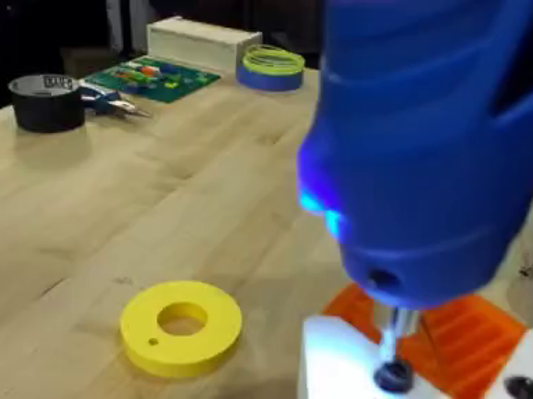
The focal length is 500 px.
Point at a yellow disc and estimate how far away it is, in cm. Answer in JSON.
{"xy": [168, 355], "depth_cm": 34.6}
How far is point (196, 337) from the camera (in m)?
0.361
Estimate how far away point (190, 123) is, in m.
0.710
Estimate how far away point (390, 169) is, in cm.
10.5
